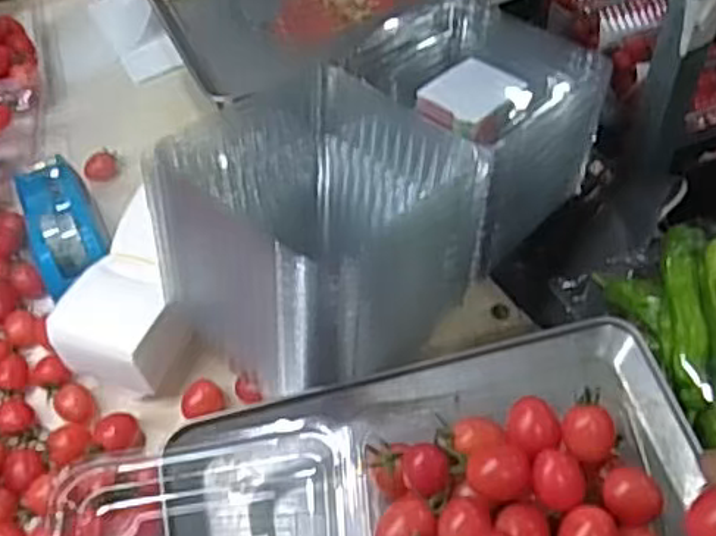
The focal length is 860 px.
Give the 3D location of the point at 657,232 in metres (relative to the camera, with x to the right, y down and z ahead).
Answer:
(0.259, -0.030, 0.718)

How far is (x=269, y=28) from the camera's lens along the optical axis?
0.808 m

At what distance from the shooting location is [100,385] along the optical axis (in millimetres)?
735

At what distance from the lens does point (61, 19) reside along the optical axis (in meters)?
1.005

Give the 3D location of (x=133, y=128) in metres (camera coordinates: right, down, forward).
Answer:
(-0.230, -0.145, 0.898)

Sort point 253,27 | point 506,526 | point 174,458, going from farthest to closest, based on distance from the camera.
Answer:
point 253,27, point 174,458, point 506,526

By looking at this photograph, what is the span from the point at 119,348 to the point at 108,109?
0.358 meters

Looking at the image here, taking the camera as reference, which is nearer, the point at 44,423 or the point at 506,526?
the point at 506,526

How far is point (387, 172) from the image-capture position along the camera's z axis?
66.3cm

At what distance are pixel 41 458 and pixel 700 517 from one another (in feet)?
1.616

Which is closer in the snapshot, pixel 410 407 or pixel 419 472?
pixel 419 472

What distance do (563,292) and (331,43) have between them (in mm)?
317

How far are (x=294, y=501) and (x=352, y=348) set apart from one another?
225 millimetres

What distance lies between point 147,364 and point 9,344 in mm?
153

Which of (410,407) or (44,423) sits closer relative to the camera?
(410,407)

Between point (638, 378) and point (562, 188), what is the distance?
0.224m

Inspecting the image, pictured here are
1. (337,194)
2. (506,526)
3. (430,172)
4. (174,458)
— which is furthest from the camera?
(337,194)

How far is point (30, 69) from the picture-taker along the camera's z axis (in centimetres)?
89.1

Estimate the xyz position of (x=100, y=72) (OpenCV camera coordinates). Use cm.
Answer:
(-28.1, -21.6, 95.9)

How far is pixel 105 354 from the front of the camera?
66.4 cm

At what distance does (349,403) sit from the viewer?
0.585 meters

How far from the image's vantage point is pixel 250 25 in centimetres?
81.0

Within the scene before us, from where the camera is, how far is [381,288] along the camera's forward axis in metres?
0.707
